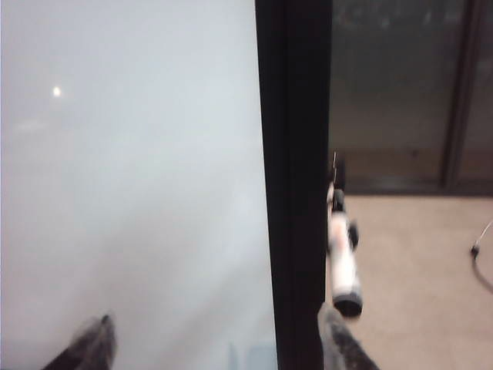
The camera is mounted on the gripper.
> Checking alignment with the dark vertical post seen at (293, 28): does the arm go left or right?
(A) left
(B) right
B
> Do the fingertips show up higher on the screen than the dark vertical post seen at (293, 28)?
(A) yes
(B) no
B
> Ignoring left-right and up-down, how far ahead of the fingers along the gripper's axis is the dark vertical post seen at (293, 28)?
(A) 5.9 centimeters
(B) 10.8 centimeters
B
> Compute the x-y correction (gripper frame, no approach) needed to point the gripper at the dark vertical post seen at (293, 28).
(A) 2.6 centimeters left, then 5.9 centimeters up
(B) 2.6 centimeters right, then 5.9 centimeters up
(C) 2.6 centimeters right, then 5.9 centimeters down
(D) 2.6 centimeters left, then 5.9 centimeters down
B
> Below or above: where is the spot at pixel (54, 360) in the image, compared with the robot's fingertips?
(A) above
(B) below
B
